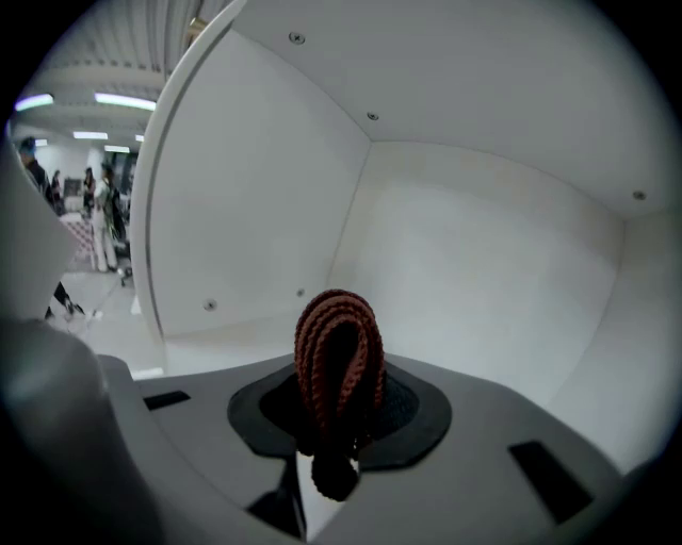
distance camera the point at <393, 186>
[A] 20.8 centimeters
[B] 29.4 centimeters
A

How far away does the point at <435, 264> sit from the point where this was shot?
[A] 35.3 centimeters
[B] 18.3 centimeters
B

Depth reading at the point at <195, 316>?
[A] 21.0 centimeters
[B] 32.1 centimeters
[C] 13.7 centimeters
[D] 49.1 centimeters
C

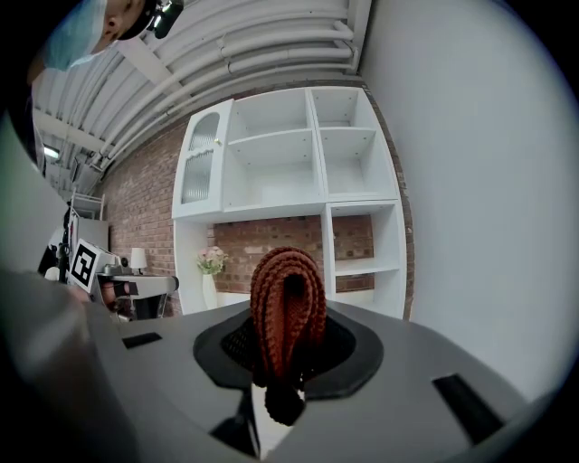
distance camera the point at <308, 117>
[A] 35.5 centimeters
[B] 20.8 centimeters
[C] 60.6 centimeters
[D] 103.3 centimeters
C

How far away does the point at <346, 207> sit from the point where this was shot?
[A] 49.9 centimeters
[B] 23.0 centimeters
A

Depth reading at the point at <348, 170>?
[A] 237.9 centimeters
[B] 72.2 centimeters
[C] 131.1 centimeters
B

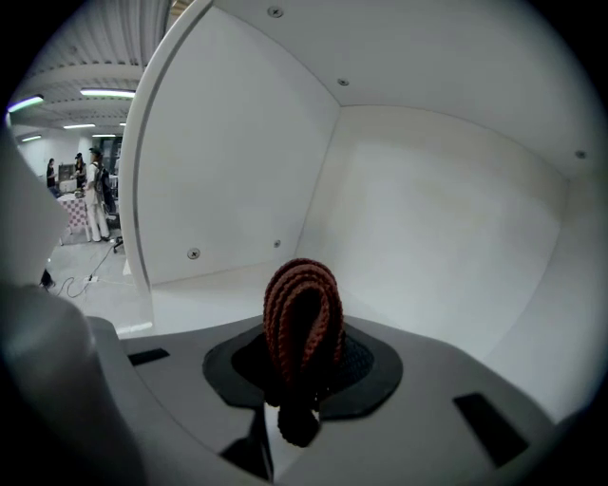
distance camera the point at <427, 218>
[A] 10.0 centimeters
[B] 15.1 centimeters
B

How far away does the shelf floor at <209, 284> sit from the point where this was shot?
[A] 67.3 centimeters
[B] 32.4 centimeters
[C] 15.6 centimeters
C

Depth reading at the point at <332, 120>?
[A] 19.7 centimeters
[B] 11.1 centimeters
A

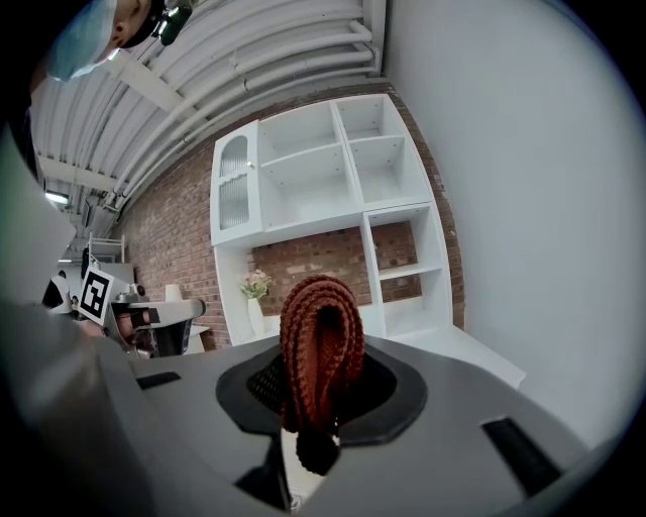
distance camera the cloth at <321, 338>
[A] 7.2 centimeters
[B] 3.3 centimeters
A

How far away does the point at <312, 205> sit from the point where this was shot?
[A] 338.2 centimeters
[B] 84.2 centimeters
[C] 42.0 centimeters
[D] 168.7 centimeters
B

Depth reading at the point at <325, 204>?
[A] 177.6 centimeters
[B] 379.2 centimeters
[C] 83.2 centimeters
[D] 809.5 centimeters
C

